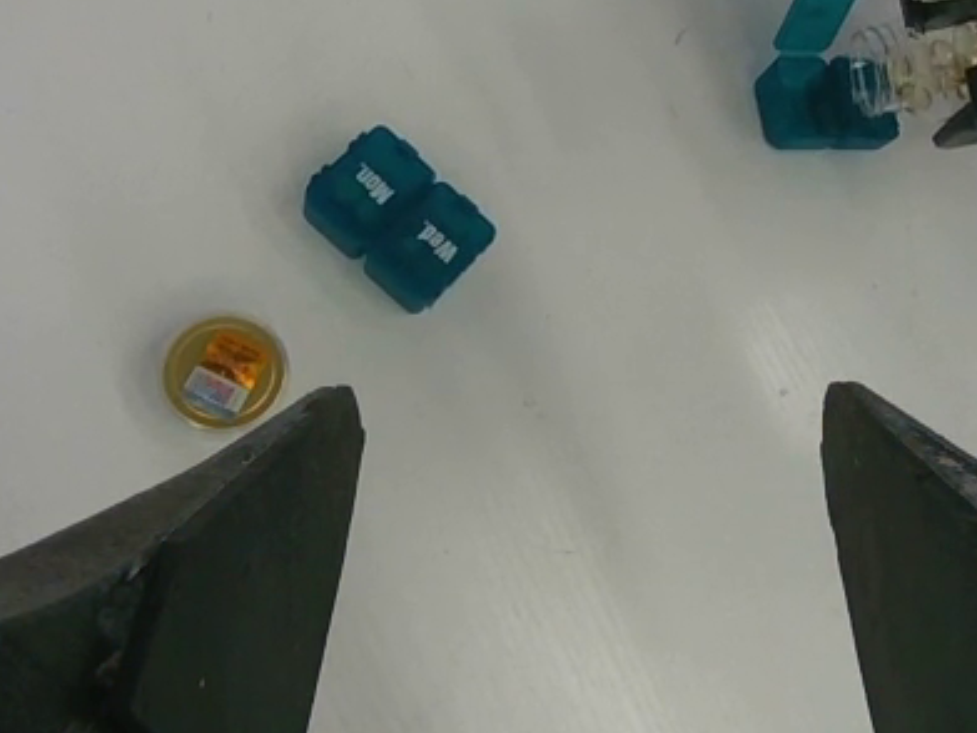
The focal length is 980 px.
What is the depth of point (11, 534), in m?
0.282
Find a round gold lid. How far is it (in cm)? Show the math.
Pixel: (228, 360)
Edge pixels: (163, 372), (285, 372)
Size in the image = 285 - 163 = 122 px
Real size ≈ 3.6 cm
Depth = focal length × real size / size in the image = 980 × 3.6 / 122 = 28.9 cm
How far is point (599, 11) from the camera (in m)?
0.413
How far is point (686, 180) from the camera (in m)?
0.402
